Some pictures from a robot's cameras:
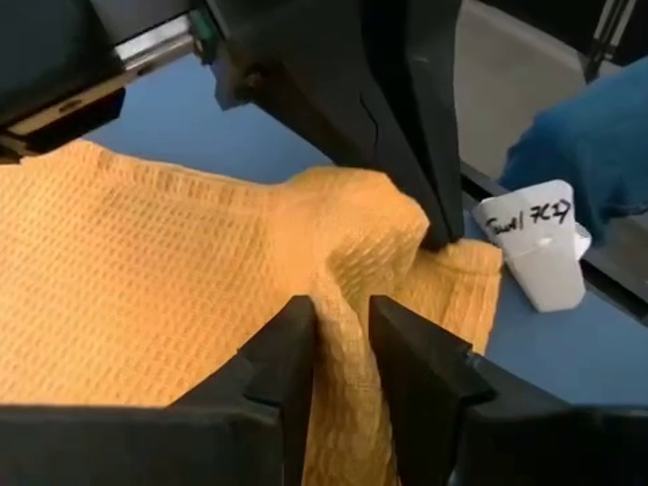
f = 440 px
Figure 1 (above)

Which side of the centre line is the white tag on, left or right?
right
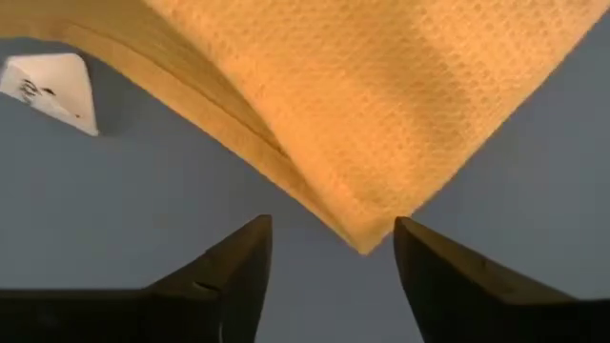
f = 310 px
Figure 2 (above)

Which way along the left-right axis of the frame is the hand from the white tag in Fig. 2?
right
